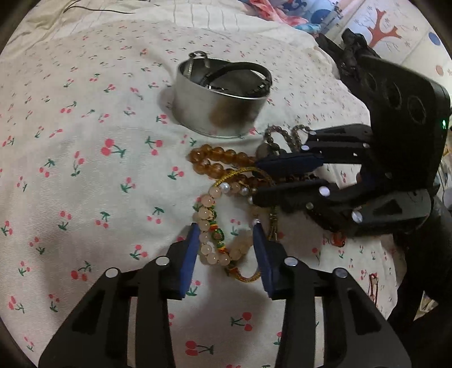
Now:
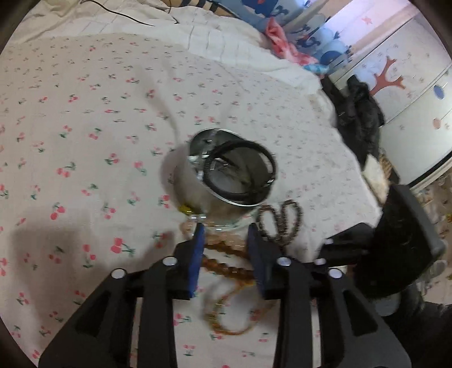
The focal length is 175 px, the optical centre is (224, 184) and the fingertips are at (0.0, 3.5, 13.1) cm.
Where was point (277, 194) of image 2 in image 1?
[285, 119]
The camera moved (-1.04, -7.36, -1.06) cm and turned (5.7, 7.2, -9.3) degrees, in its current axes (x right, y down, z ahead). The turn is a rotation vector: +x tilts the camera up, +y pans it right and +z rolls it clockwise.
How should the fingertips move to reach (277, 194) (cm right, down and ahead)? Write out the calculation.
In image 1: (285, 119)
Lens distortion: too large to triangulate
Depth ≈ 25.6 cm
Right of the camera ≈ 8.1 cm
Down from the camera ≈ 1.5 cm
From the fingertips = (right, down, depth) − fingertips = (8.1, 1.5, 25.6) − (0.0, 3.5, 13.1) = (8.1, -2.0, 12.5) cm
Would the fingertips close on that exact spot? no
